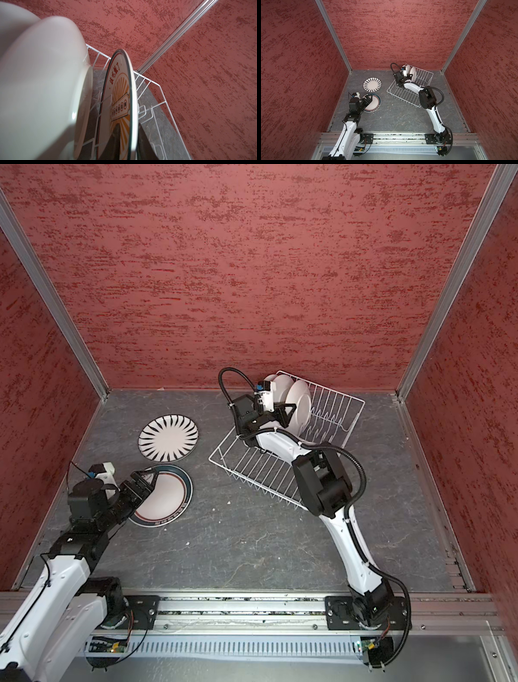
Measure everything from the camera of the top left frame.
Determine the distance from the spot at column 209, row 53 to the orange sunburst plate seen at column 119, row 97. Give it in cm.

About 49.4 centimeters

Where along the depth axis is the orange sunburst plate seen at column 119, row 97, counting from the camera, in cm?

About 11.4 centimeters

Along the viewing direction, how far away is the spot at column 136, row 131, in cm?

About 6.5 centimeters

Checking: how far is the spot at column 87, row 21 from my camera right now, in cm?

About 22.2 centimeters

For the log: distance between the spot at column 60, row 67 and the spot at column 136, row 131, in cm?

About 6.7 centimeters

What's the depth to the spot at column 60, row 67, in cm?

About 6.0 centimeters

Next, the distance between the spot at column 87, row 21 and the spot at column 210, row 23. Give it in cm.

About 51.3 centimeters

